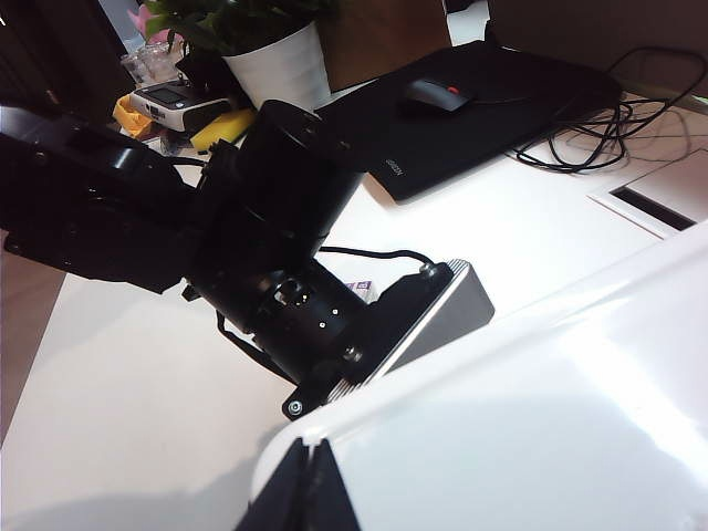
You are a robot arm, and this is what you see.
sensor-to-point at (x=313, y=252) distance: 10.2 inches
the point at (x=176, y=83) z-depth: 39.7 inches
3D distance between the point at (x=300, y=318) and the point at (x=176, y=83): 36.3 inches
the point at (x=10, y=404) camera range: 18.8 inches
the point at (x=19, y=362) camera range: 21.0 inches
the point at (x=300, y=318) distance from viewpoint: 9.5 inches
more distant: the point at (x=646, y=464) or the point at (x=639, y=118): The point at (x=639, y=118)
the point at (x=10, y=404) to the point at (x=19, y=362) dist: 2.7 inches
